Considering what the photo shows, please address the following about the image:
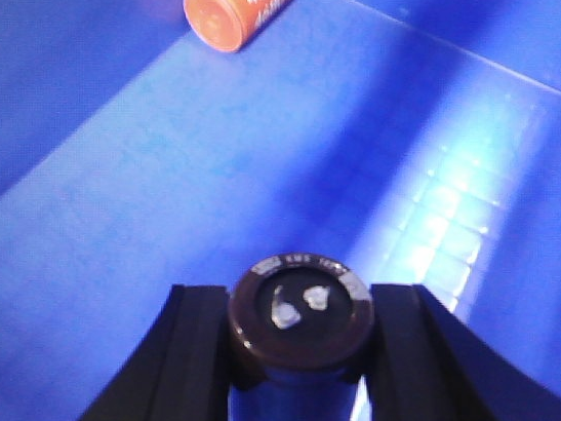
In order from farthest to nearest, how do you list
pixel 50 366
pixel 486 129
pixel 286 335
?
pixel 486 129
pixel 50 366
pixel 286 335

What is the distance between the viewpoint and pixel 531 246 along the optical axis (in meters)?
0.292

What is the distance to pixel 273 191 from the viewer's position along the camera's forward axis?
0.978 feet

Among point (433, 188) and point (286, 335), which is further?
point (433, 188)

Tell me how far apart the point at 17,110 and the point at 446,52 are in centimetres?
27.4

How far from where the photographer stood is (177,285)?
0.385 ft

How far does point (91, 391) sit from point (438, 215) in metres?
0.222

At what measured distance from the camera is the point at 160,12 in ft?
1.109

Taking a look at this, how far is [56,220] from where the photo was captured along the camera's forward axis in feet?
0.980

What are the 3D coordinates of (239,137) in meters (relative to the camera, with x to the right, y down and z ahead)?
(-0.025, -0.045, 0.314)

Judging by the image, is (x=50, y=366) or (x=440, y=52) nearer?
(x=50, y=366)

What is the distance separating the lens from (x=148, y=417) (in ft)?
0.249

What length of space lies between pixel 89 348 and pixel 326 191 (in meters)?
0.153

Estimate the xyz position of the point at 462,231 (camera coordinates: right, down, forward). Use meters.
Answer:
(0.112, 0.013, 0.316)

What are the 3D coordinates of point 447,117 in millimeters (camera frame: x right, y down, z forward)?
(109, -61, 332)

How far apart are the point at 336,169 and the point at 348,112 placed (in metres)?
0.043

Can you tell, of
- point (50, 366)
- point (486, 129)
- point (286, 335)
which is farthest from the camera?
point (486, 129)

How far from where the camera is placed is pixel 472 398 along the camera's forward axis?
0.243 ft

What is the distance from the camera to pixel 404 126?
31.3 cm

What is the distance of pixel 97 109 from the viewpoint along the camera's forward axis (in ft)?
1.018

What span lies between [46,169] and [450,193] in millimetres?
249

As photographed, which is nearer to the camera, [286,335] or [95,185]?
[286,335]

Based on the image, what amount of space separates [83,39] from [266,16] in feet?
0.403
